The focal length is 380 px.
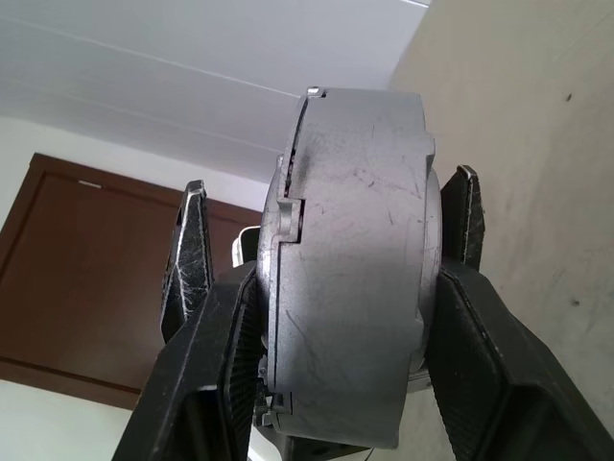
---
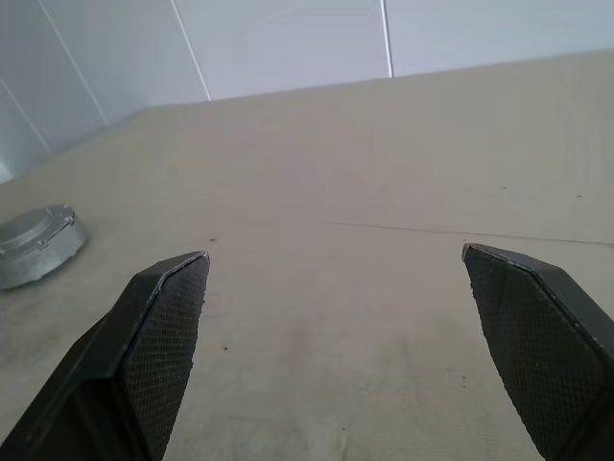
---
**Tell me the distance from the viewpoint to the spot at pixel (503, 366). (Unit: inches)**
3.3

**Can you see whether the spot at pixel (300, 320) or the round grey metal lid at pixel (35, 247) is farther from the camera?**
round grey metal lid at pixel (35, 247)

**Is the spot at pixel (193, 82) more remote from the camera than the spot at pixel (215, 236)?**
Yep.

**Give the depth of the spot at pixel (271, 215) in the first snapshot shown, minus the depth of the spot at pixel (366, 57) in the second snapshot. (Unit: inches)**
-21.5

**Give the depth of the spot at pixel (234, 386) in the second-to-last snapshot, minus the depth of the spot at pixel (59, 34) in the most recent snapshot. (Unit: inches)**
-31.4

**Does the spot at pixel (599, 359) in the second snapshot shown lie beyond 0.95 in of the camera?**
Yep.

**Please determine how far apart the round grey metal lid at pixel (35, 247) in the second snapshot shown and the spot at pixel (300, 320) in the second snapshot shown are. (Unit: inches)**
10.8

